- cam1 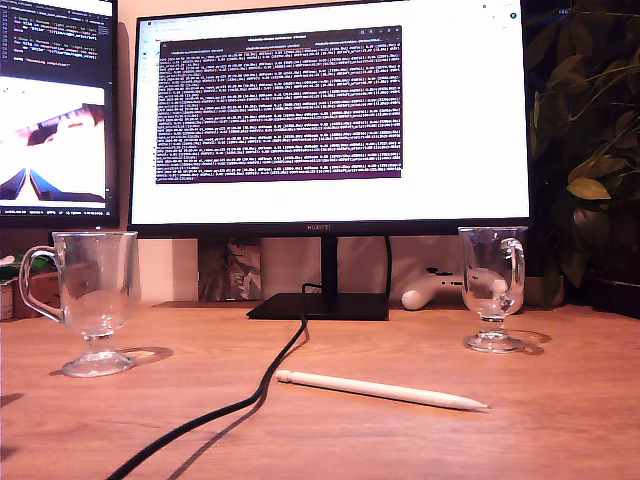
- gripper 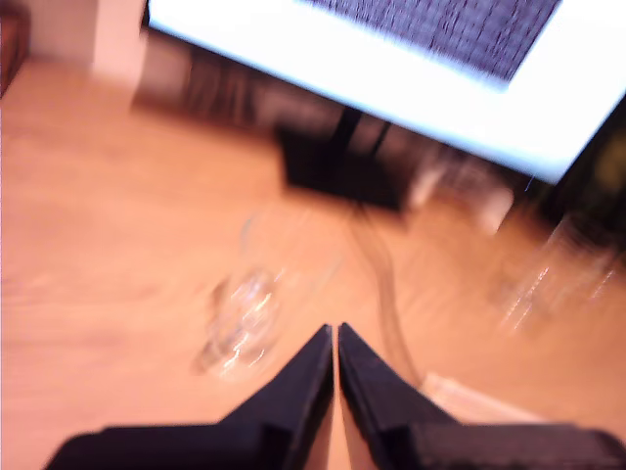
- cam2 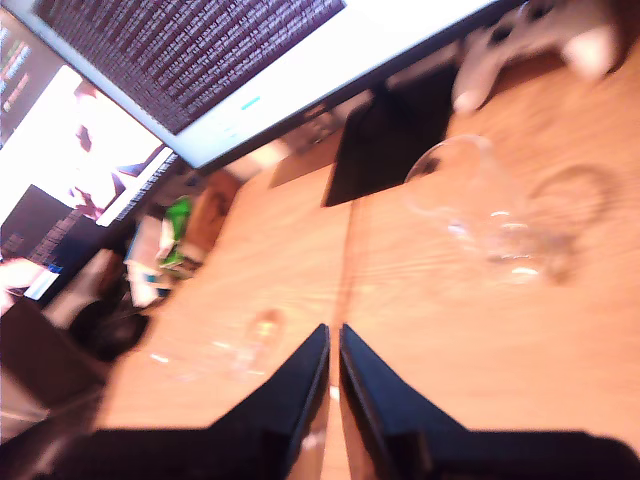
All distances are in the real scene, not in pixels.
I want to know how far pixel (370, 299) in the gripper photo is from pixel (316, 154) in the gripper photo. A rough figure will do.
24 cm.
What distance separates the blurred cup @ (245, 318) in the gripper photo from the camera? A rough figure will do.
35 cm.
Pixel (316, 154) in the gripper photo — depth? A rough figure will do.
59 cm.
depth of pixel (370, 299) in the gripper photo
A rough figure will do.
43 cm.
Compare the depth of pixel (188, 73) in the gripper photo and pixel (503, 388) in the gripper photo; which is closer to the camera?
Pixel (503, 388) in the gripper photo.
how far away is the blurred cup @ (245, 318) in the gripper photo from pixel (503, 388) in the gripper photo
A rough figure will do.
25 cm.
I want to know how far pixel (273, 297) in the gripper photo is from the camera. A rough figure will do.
38 cm.
